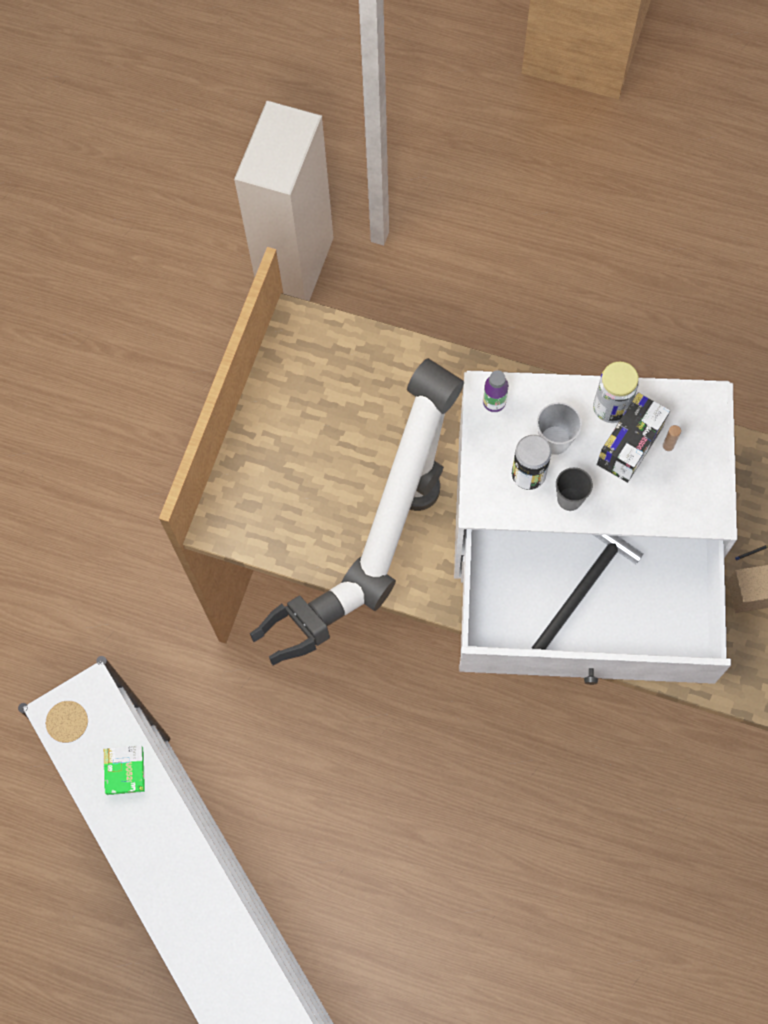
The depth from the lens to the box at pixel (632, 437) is 2.73 meters.
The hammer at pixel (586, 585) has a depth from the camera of 2.86 meters.
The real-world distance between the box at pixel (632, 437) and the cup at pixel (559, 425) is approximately 0.16 meters.
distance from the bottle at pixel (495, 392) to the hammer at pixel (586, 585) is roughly 0.42 meters
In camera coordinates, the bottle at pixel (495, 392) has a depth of 2.76 meters.
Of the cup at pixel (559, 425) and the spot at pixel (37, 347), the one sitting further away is the spot at pixel (37, 347).
